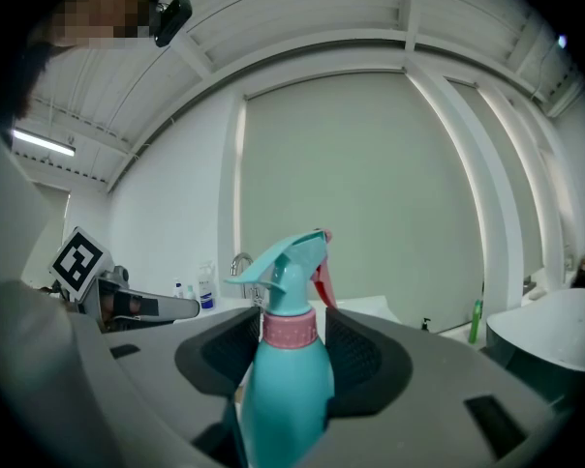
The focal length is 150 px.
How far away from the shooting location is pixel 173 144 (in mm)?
1113

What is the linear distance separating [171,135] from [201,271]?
1.68 metres

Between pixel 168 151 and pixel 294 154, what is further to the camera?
pixel 168 151

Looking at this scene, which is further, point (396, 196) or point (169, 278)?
point (169, 278)

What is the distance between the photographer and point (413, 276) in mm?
635

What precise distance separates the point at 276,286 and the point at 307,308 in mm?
23

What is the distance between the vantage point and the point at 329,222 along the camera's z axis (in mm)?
788

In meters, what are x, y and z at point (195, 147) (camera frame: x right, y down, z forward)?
(-0.787, -0.709, 0.956)

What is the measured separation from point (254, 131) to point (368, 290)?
1.36 m

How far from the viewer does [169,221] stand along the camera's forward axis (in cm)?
91.7

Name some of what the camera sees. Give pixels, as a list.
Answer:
- spray bottle [289,375]

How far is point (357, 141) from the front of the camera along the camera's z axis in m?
0.79

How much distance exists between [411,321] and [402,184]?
30.47 inches

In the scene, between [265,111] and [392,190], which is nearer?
[392,190]

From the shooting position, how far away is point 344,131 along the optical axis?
823mm

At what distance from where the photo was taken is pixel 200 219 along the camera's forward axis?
2.617 feet

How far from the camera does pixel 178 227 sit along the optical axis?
86.4 cm

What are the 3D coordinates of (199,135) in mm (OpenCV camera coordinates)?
(-785, -835, 973)
